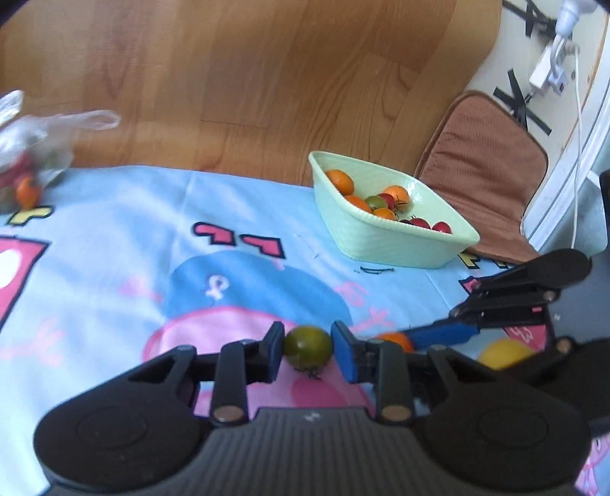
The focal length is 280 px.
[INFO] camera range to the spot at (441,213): 33.2 cm
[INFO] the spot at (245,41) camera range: 24.9 cm
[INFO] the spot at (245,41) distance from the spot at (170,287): 28.4 cm
